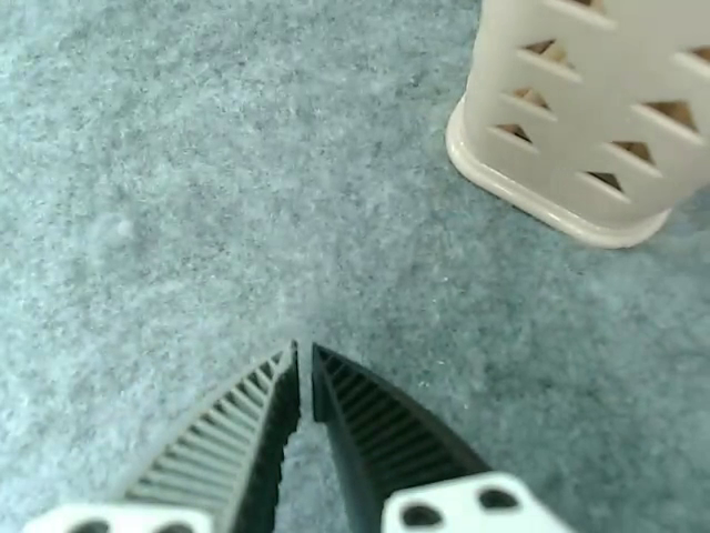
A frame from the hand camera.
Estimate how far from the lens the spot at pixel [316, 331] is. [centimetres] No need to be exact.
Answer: The camera is 18 centimetres from the spot at pixel [316, 331].
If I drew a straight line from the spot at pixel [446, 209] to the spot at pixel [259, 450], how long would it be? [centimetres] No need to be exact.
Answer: The distance is about 13 centimetres.
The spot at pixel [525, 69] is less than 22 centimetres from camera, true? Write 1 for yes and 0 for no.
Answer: 1
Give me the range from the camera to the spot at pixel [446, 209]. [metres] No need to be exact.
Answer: Around 0.19 metres.
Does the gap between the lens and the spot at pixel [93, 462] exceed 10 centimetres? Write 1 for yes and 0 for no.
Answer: 1
